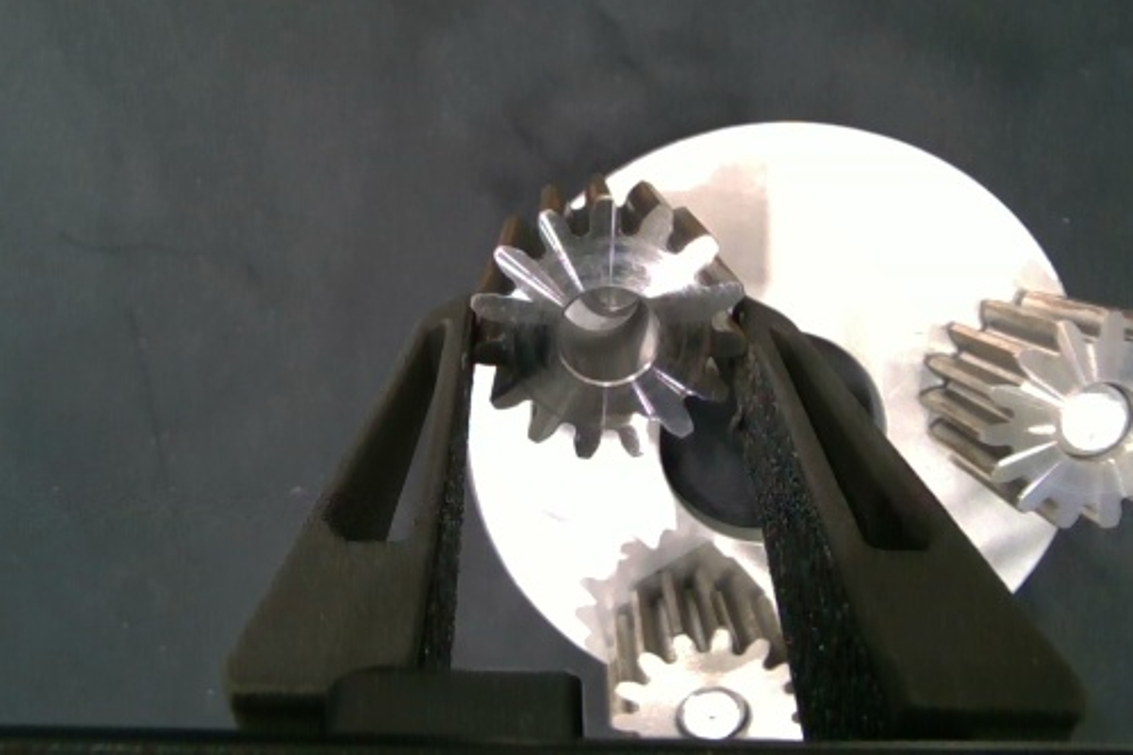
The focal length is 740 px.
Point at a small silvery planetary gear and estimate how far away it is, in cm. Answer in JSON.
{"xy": [1063, 403], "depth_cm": 13.2}
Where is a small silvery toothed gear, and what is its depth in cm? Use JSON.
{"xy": [699, 671], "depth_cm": 15.1}
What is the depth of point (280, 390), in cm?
17.7
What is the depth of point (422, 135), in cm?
16.3
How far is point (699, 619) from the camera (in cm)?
16.1
